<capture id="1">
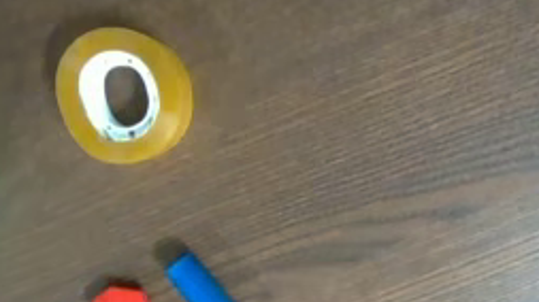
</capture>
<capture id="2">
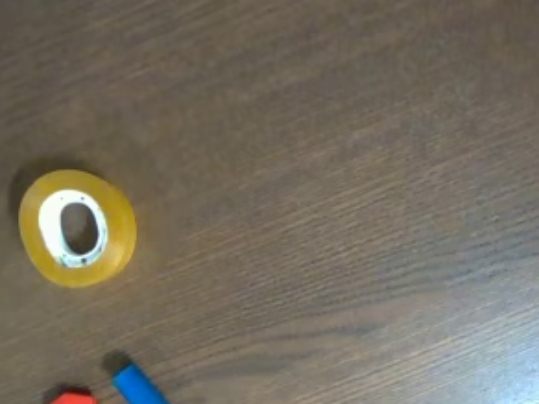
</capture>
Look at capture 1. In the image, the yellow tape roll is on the left.
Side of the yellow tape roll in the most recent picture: left.
